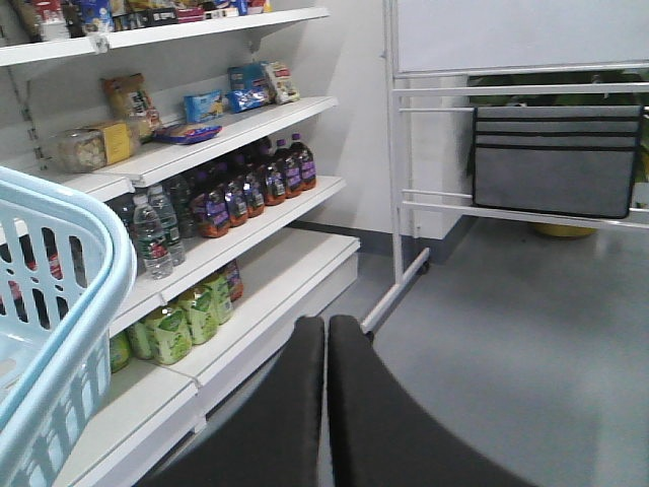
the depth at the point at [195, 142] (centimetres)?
135 cm.

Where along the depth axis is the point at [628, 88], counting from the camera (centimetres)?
120 cm.

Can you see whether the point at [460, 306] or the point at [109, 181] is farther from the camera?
The point at [460, 306].

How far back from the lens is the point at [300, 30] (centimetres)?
194 cm.

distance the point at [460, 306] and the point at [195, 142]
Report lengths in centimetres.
105 cm.

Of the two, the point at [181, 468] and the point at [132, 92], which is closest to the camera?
The point at [181, 468].

